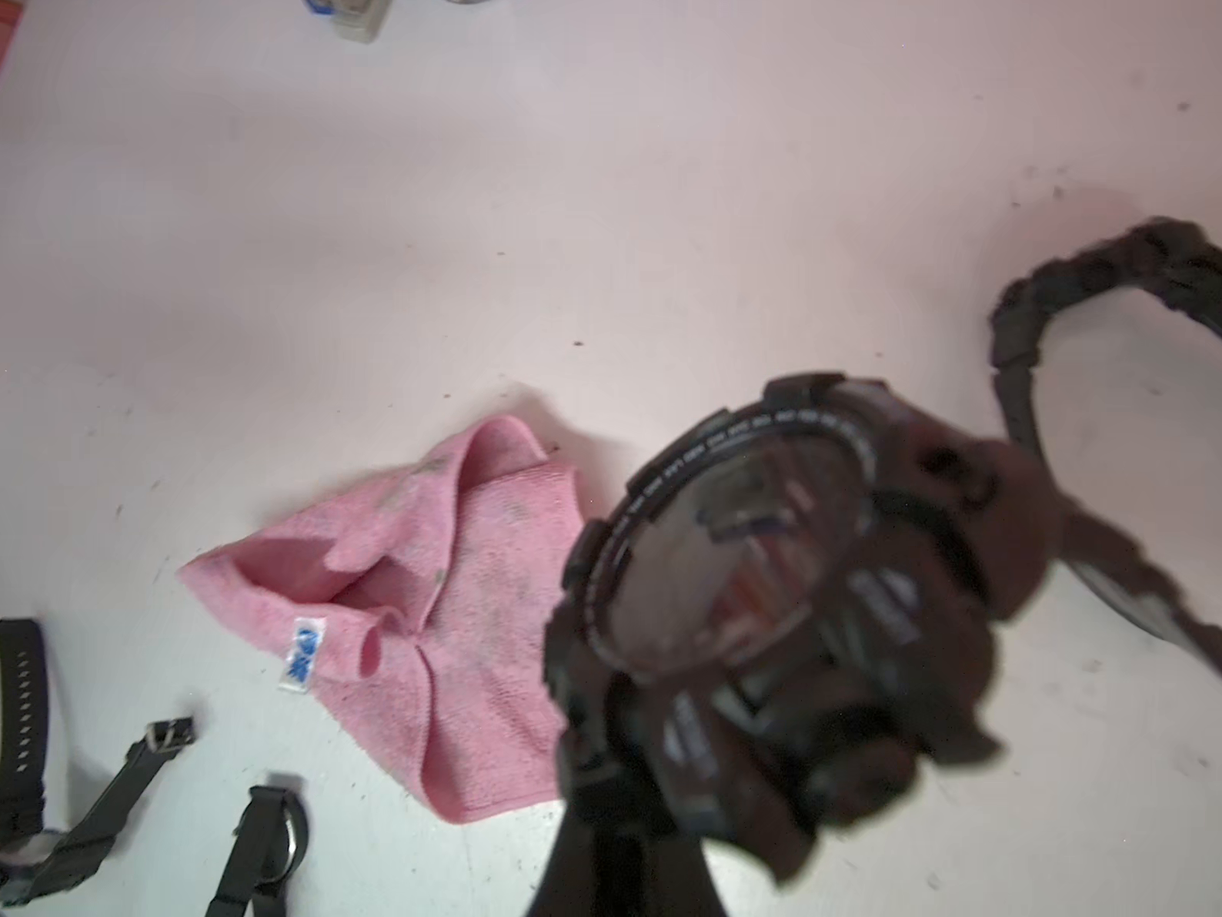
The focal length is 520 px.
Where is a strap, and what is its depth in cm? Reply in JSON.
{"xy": [1163, 257], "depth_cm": 17.4}
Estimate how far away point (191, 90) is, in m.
0.385
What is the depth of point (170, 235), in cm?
36.7
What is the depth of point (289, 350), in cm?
32.2
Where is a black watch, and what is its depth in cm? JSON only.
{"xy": [25, 861], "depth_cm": 27.2}
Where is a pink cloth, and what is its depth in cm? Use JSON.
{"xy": [425, 562], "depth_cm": 25.4}
